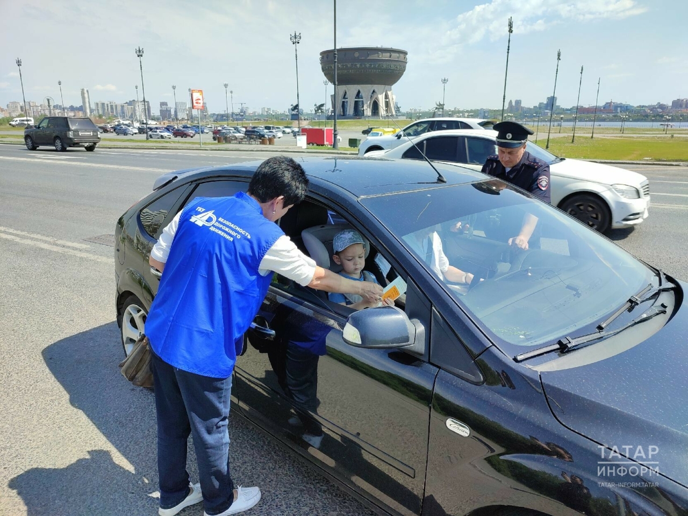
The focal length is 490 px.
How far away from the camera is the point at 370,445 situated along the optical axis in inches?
80.7

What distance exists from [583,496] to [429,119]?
554 inches

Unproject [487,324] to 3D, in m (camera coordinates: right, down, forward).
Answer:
(0.54, 0.25, 1.86)

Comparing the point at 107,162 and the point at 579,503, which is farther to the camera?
the point at 107,162

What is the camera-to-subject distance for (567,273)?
239cm

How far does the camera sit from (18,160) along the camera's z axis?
69.1 feet

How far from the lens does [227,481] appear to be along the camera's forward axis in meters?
2.32

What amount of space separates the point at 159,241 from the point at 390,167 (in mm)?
1353

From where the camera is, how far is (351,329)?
6.07 feet

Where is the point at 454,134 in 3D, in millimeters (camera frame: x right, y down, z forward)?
(1993, -2226, 8891)

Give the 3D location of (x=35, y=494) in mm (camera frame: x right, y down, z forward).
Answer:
(-1661, 1271, 2650)

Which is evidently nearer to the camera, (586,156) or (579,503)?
(579,503)

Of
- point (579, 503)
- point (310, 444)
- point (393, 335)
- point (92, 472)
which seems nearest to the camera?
point (579, 503)

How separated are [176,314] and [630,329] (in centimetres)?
184

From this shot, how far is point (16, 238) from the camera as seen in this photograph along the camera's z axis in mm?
8047

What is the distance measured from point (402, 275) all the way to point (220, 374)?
0.86 m

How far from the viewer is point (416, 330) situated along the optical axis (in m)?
1.86

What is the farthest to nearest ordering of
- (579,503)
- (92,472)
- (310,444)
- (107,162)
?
(107,162)
(92,472)
(310,444)
(579,503)

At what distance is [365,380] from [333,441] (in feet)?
1.33

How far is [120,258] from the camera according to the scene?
365 cm

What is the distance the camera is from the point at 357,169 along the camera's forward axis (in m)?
2.77

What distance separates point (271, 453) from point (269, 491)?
305 millimetres

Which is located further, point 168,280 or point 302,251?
point 302,251
